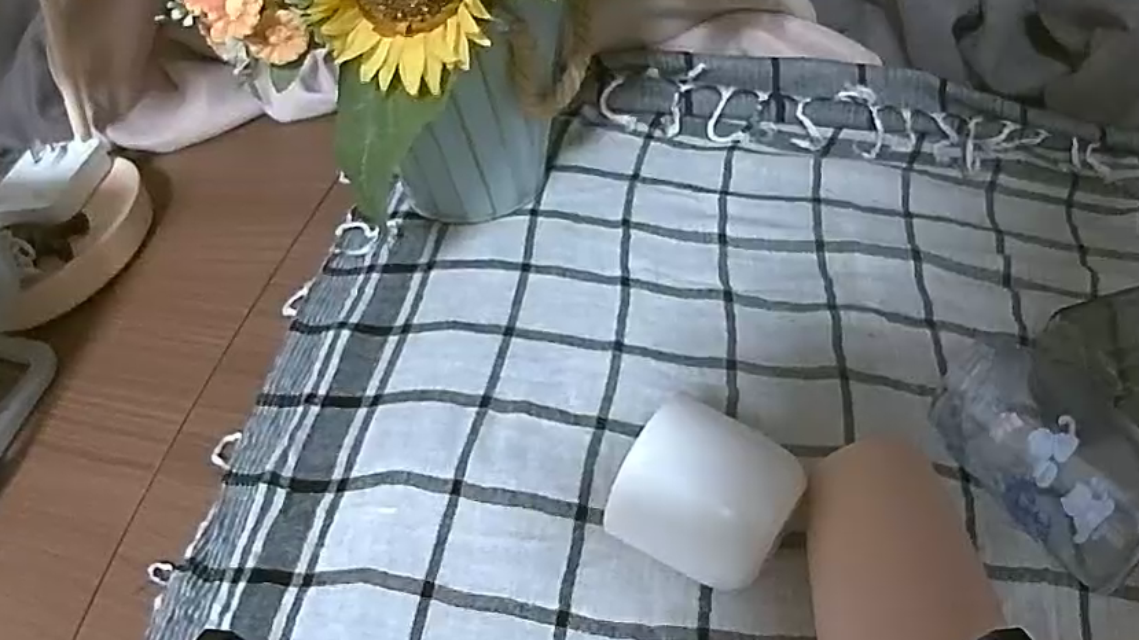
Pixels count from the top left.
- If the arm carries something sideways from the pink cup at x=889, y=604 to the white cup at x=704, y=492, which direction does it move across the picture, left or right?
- Left.
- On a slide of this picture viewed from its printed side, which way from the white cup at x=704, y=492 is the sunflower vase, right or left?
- Left.
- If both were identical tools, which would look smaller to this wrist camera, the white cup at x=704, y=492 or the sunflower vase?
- The sunflower vase.
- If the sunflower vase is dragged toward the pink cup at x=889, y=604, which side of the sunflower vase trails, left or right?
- Left.
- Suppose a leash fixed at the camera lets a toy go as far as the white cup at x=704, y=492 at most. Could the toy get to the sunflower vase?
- No.
